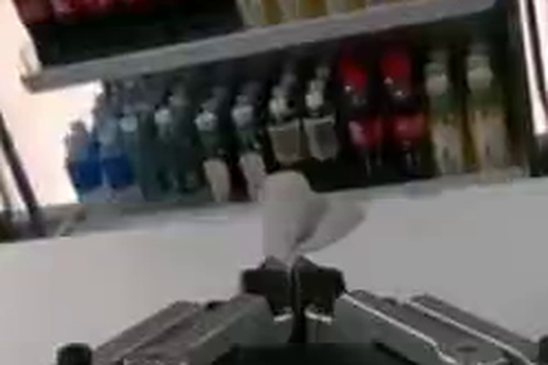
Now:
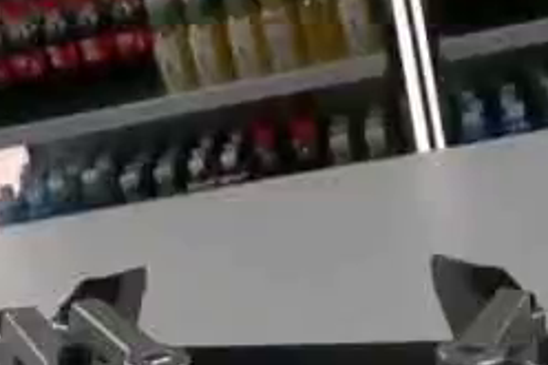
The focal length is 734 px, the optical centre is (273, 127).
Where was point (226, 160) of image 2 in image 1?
[311, 100]
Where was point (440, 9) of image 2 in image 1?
out of view
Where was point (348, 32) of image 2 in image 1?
out of view
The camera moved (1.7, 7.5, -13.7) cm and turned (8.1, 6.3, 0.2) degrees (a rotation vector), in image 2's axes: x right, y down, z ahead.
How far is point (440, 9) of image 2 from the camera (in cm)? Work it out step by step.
Same point in image 1: out of view, so can't triangulate
Depth ≈ 132.2 cm
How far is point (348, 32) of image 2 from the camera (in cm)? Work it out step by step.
Same point in image 1: out of view, so can't triangulate
Depth ≈ 133.9 cm
